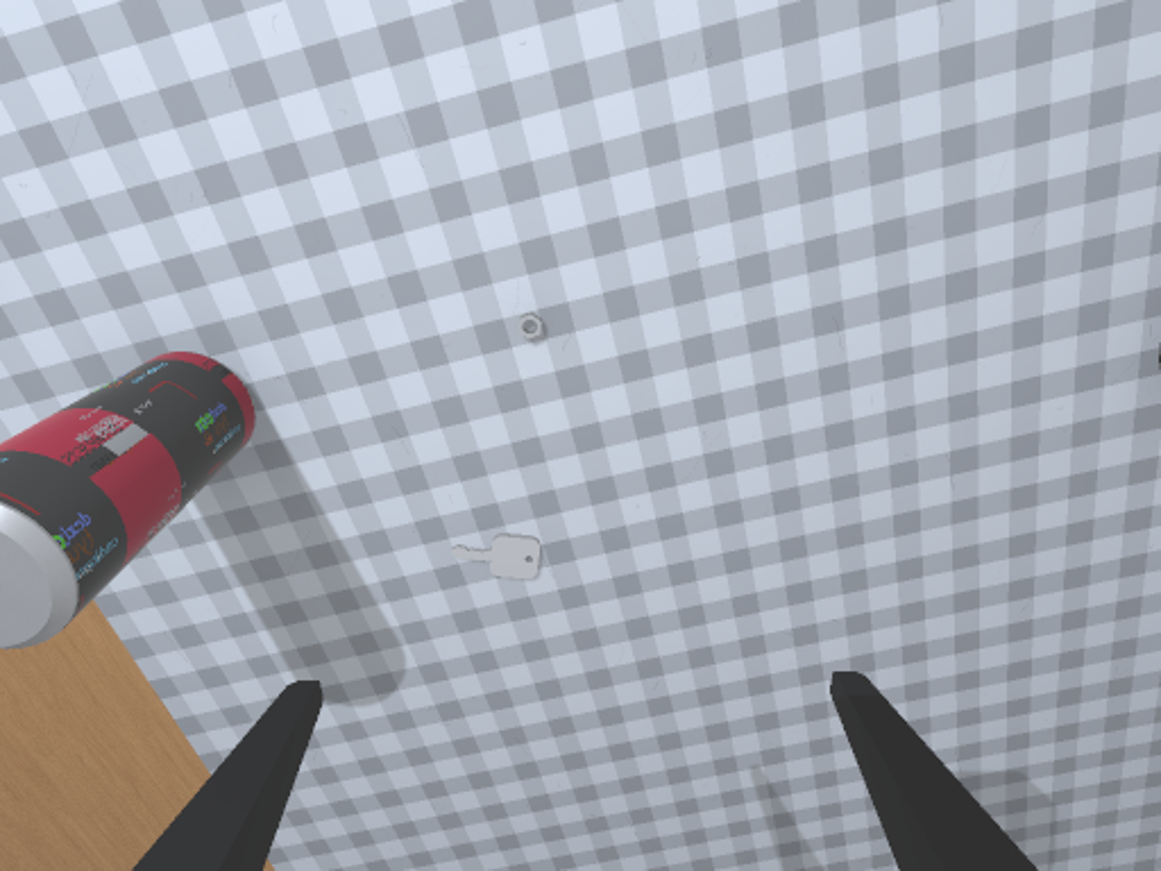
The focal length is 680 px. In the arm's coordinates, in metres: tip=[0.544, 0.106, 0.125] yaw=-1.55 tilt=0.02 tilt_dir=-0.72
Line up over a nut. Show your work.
Nut: pixel (536, 330)
Where the gripper would land: (564, 301)
Error right in the picture ≈ -0.012 m
Error up in the picture ≈ -0.011 m
Picture right, in the arm's axes = (cos(yaw), sin(yaw)) = (cos(-1.55), sin(-1.55)) = (0.021, -1.000)
Picture up, in the arm's axes = (-sin(yaw), cos(yaw)) = (1.000, 0.021)
Move = error right × picture right + error up × picture up = -0.012 × (0.021, -1.000) + (-0.011) × (1.000, 0.021) = (-0.011, 0.012) m
Goal = tip + move = (0.544, 0.106) + (-0.011, 0.012) = (0.533, 0.118) m
Length of the move = √((-0.011)² + 0.012²) = 0.016 m
Lined up to begin with (within 0.02 m)? 0.016 < 0.02, so yes
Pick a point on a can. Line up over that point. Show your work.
Can: pixel (107, 484)
Where the gripper would land: (564, 301)
Error right in the picture ≈ -0.143 m
Error up in the picture ≈ -0.032 m
Picture right, in the arm's axes = (cos(yaw), sin(yaw)) = (cos(-1.55), sin(-1.55)) = (0.021, -1.000)
Picture up, in the arm's axes = (-sin(yaw), cos(yaw)) = (1.000, 0.021)
Move = error right × picture right + error up × picture up = -0.143 × (0.021, -1.000) + (-0.032) × (1.000, 0.021) = (-0.035, 0.142) m
Goal = tip + move = (0.544, 0.106) + (-0.035, 0.142) = (0.509, 0.248) m
Length of the move = √((-0.035)² + 0.142²) = 0.146 m
Lined up to begin with (within 0.02 m)? 0.146 ≥ 0.02, so no
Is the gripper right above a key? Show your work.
Key: pixel (506, 554)
Where the gripper would land: (564, 301)
Error right in the picture ≈ -0.031 m
Error up in the picture ≈ -0.127 m
Picture right, in the arm's axes = (cos(yaw), sin(yaw)) = (cos(-1.55), sin(-1.55)) = (0.021, -1.000)
Picture up, in the arm's axes = (-sin(yaw), cos(yaw)) = (1.000, 0.021)
Move = error right × picture right + error up × picture up = -0.031 × (0.021, -1.000) + (-0.127) × (1.000, 0.021) = (-0.128, 0.028) m
Goal = tip + move = (0.544, 0.106) + (-0.128, 0.028) = (0.416, 0.134) m
Length of the move = √((-0.128)² + 0.028²) = 0.131 m
Lined up (within 0.02 m)? 0.131 ≥ 0.02, so no
